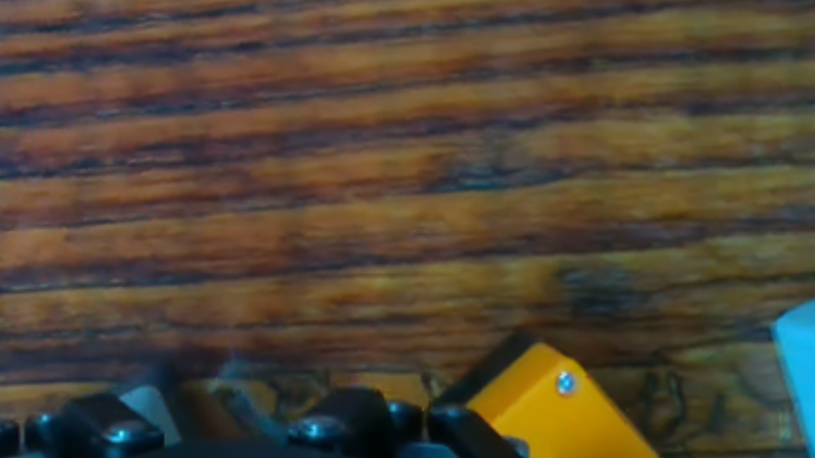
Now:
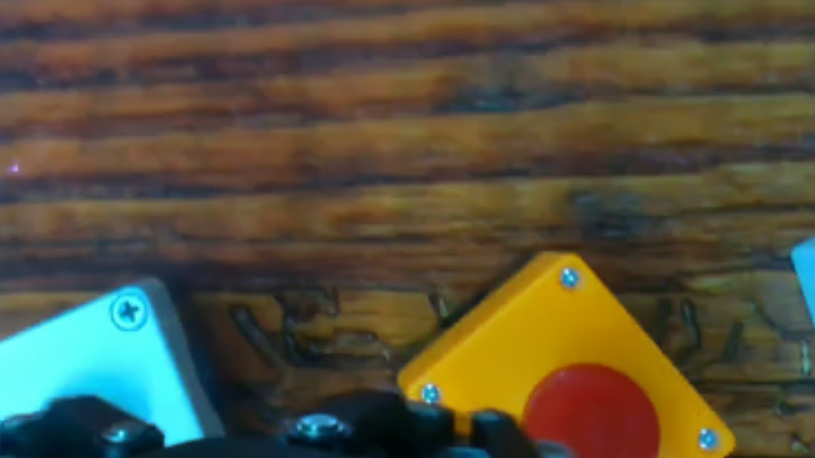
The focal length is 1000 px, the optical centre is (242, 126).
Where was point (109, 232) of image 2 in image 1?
[99, 322]
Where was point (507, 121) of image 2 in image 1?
[495, 199]
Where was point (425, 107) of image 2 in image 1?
[414, 187]
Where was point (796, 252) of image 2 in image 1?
[779, 326]
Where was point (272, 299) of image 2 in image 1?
[264, 384]
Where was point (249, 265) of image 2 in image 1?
[241, 351]
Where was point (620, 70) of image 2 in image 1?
[606, 145]
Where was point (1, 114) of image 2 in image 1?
out of view
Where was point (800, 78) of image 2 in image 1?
[783, 151]
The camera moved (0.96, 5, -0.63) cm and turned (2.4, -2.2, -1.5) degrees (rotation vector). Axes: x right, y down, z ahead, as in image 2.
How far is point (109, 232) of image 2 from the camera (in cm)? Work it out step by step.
In image 1: (99, 322)
Lens distortion: small
Corrected for the turn = (99, 322) rotated by (-2.4, 2.2, 1.5) degrees = (131, 361)
Disparity in y = 361 − 232 = 129 px
Pixels from centre = 361 − 126 = 235 px
Depth = (focal length × move down − pixels from centre × move ahead) ÷ disparity = (1000 × 5 − 235 × (-0.63)) ÷ 129 = (5000 − (-148.05)) ÷ 129 = 5148.05 ÷ 129 = 39.9 cm
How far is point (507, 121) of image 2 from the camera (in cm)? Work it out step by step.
In image 1: (495, 199)
Lens distortion: small
Corrected for the turn = (495, 199) rotated by (-2.4, 2.2, 1.5) degrees = (535, 249)
Disparity in y = 249 − 121 = 128 px
Pixels from centre = 249 − 126 = 123 px
Depth = (focal length × move down − pixels from centre × move ahead) ÷ disparity = (1000 × 5 − 123 × (-0.63)) ÷ 128 = (5000 − (-77.49)) ÷ 128 = 5077.49 ÷ 128 = 39.7 cm
